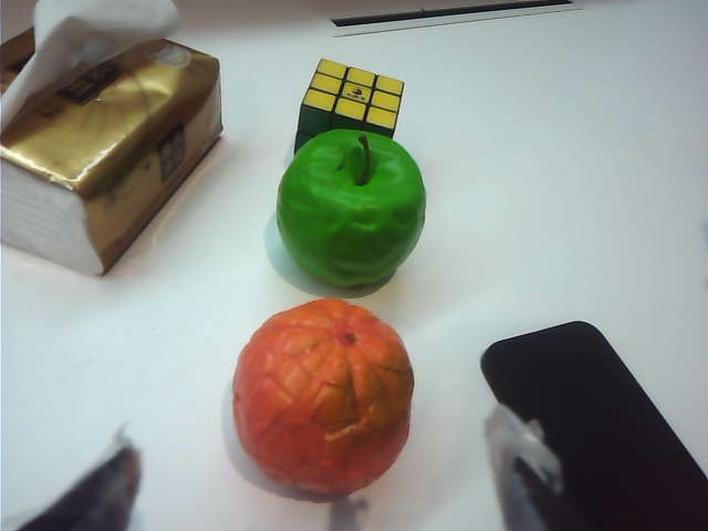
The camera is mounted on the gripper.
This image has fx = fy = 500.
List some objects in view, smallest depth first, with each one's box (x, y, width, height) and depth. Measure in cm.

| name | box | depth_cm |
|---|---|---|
| orange fruit | [233, 299, 181, 195] | 16.8 |
| gold tissue pack | [0, 30, 222, 244] | 22.3 |
| green apple | [277, 129, 149, 158] | 23.2 |
| black smartphone | [481, 322, 227, 209] | 24.0 |
| rubik's cube | [294, 59, 110, 93] | 30.4 |

